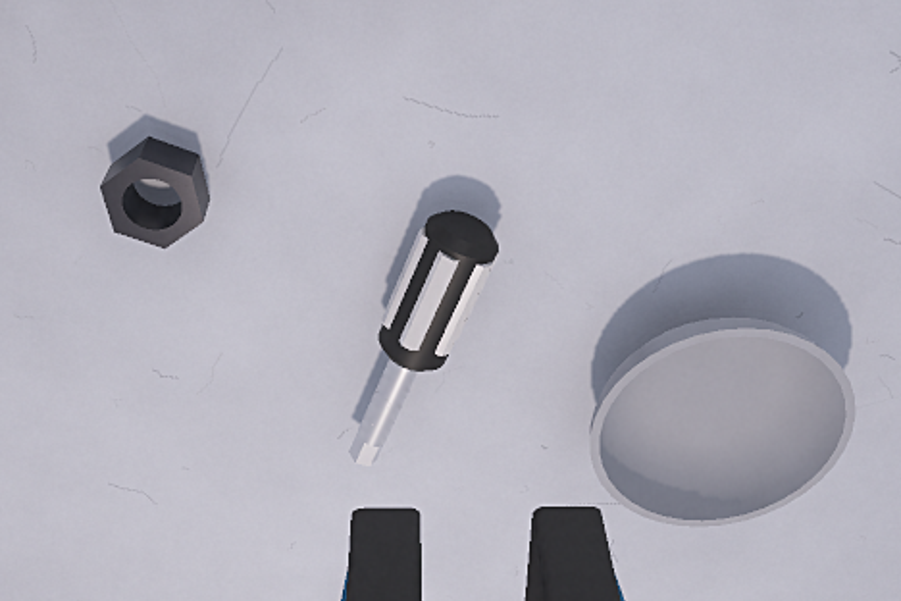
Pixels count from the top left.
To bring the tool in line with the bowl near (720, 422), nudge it right.
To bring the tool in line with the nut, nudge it left.
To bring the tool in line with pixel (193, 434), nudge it left.
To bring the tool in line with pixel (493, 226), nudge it right.
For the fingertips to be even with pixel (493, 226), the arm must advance 6.6 in.
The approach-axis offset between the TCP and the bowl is 6.4 in.
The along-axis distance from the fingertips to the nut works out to 6.2 in.
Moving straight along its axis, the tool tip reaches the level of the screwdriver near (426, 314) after 5.6 in.
